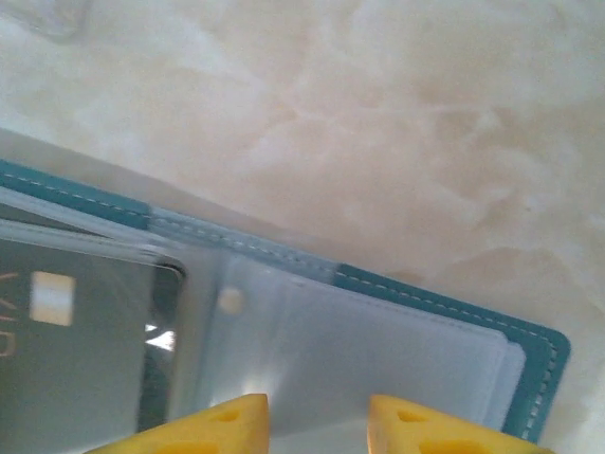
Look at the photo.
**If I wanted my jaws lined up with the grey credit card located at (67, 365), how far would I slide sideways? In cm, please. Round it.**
6 to the left

